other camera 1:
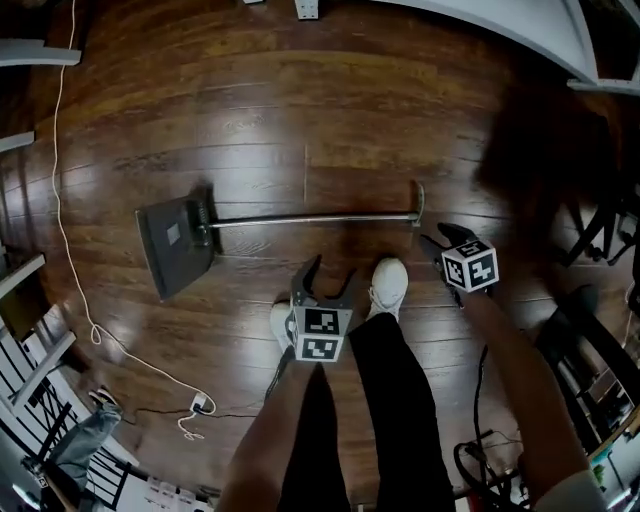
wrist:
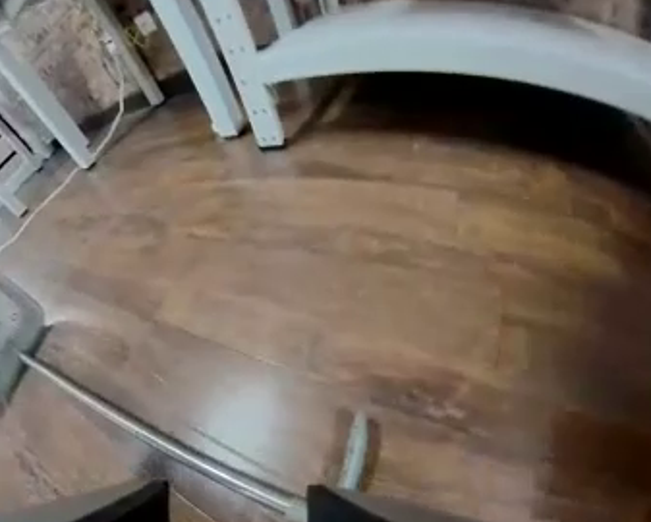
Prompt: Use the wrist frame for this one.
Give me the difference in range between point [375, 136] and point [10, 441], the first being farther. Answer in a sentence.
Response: My estimate is 35.5 cm.

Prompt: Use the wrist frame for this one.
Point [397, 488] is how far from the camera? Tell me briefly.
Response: Approximately 20.2 cm.

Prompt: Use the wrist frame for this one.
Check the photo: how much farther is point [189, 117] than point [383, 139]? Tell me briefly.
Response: Around 37.3 cm deeper.

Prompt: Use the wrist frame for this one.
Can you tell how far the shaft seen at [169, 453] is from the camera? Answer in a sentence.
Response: The camera is 22.4 cm from the shaft seen at [169, 453].

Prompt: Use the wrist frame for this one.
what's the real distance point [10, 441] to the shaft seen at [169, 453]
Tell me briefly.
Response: ~34.7 cm

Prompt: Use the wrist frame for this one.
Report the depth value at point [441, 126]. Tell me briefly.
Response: Approximately 58.0 cm.

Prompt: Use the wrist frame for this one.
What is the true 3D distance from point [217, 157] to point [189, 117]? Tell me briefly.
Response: 44.6 cm or so.

